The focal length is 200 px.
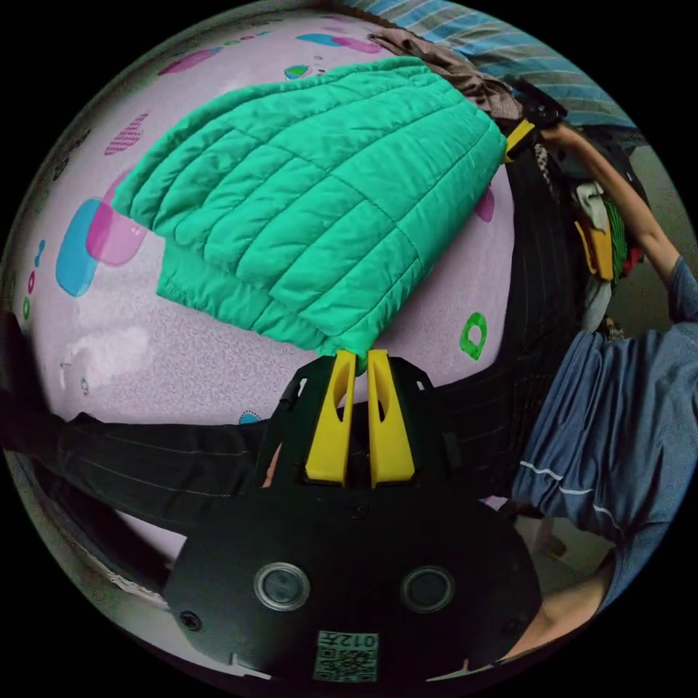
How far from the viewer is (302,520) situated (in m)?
0.043

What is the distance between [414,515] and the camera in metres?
0.044
